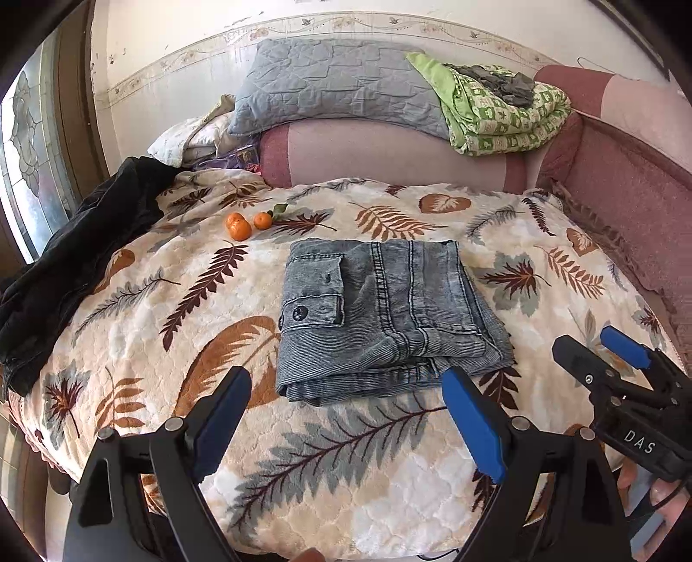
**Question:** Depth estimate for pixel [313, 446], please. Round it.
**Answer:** That's 19 cm.

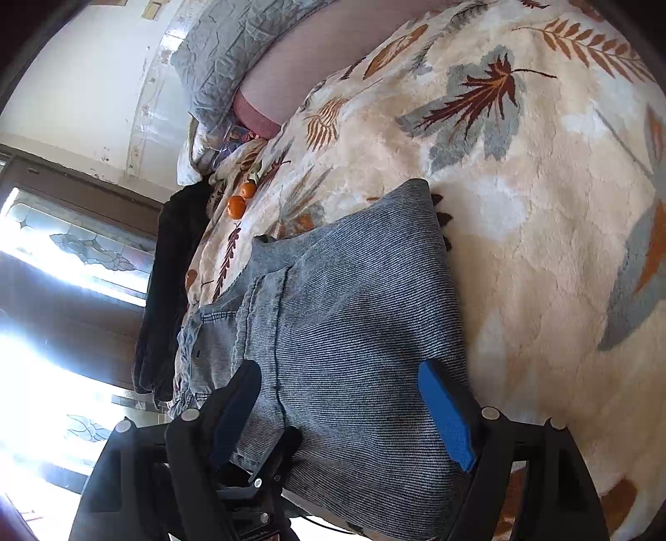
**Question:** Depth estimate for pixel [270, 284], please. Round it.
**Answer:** That's 23 cm.

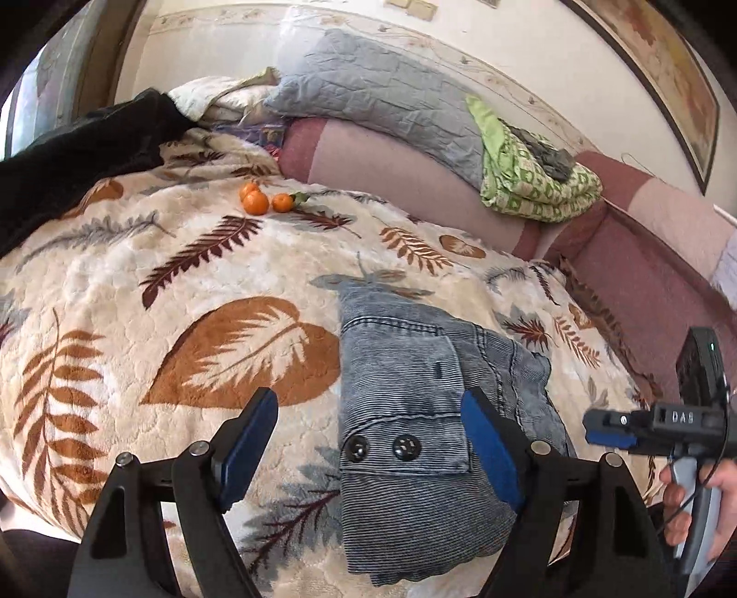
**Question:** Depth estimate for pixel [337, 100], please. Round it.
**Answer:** That's 53 cm.

